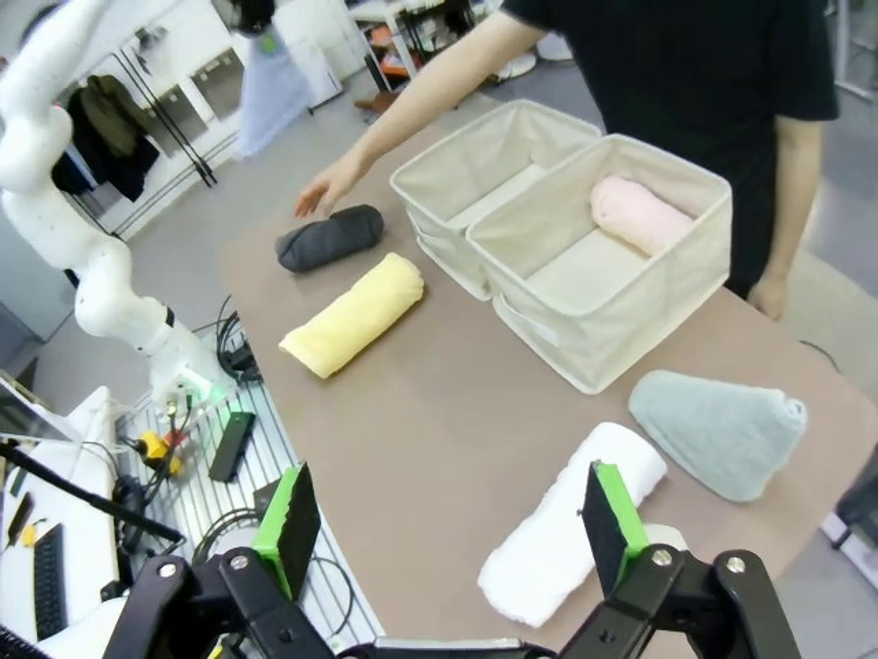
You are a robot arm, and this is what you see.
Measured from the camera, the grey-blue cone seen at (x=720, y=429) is 37.3 cm away.
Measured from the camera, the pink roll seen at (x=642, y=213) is 61.4 cm away.
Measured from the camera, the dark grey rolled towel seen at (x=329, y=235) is 86.7 cm away.
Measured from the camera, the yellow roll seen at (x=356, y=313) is 71.2 cm away.
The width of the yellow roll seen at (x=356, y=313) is 8.2 cm.
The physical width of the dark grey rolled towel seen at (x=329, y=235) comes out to 7.9 cm.
